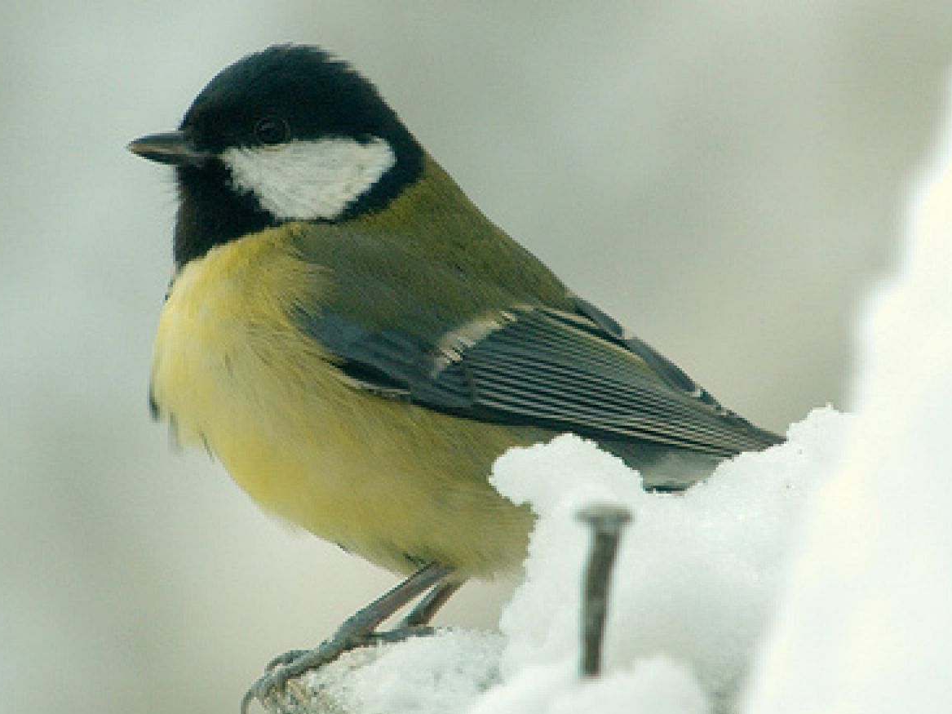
- how wide the great tit bird is? Answer in centimetres.
= 4.7
- how far away is the great tit bird from the camera in this shot
Answer in centimetres.
= 31.6
